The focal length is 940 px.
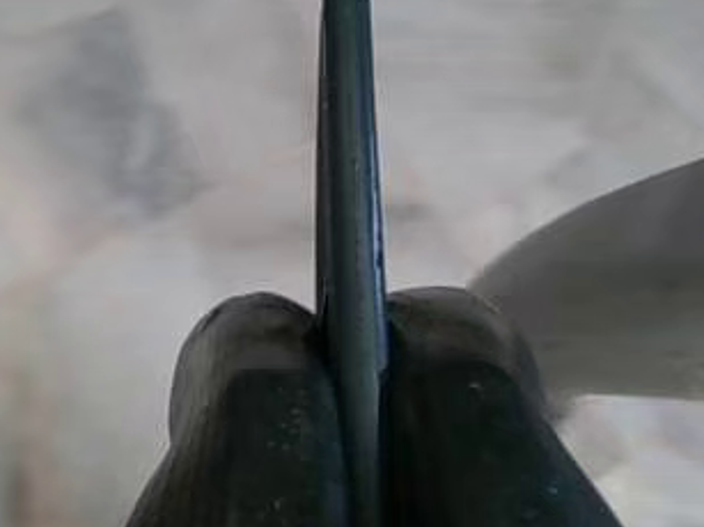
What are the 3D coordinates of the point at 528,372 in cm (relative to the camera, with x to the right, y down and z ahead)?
(1.3, 0.8, 7.1)

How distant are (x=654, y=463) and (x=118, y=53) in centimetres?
71.0

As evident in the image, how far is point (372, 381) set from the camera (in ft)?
0.243

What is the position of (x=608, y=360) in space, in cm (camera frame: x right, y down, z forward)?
(10.6, 4.1, 39.7)

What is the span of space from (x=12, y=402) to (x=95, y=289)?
0.423ft

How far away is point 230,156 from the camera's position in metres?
0.966

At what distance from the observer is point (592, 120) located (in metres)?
1.137

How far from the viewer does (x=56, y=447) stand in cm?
80.6

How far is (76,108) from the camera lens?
93.6 cm

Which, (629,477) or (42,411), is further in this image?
(629,477)

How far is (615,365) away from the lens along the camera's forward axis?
39.7 centimetres

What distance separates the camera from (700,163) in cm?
36.5

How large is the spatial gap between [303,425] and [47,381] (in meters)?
0.809

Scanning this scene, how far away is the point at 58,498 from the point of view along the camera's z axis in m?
0.793

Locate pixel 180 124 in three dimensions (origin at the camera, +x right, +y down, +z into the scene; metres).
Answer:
(-0.179, -0.145, 0.964)

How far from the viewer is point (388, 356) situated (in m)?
0.076

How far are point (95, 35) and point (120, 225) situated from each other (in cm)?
22.6

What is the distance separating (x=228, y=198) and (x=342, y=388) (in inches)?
34.78

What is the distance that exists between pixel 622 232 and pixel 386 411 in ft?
1.041
